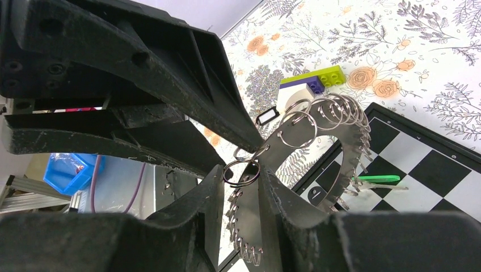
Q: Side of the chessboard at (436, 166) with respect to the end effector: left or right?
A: right
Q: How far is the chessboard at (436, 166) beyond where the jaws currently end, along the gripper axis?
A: approximately 2.0 in
